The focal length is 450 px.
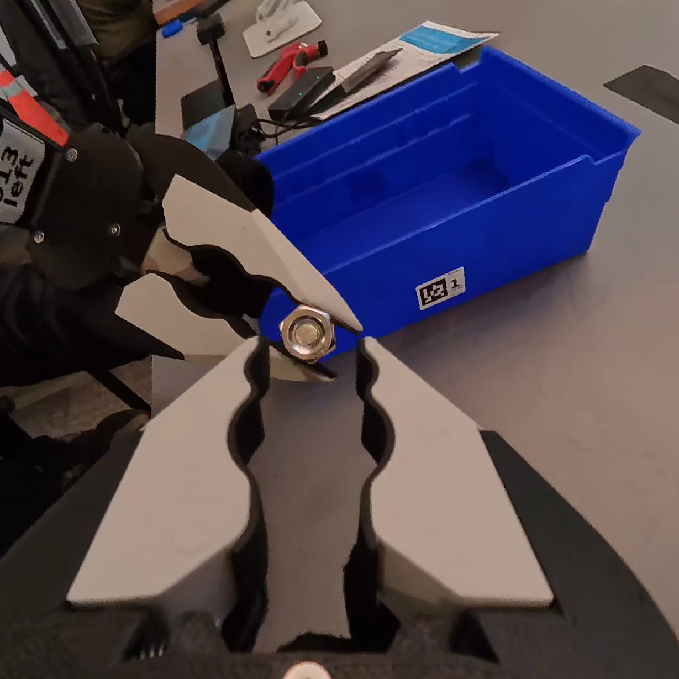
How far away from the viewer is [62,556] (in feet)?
0.203

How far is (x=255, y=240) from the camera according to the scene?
0.184 m

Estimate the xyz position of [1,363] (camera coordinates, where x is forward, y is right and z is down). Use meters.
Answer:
(0.356, -0.284, 0.021)

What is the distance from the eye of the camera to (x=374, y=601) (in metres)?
0.266

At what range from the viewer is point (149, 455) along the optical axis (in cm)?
8.3

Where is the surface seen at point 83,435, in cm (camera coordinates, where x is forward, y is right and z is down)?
(43.4, -26.4, 9.9)

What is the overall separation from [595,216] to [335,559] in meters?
0.323

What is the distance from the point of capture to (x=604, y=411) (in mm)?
308

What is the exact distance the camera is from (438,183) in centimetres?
52.0

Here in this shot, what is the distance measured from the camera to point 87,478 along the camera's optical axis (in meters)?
0.076

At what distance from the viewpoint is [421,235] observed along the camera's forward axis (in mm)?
321

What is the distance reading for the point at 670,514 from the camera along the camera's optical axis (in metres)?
0.259

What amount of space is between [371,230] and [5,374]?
0.380m

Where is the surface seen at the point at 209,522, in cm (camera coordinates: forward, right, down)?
(6.9, -2.2, 3.0)

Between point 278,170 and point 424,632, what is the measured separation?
1.559 feet
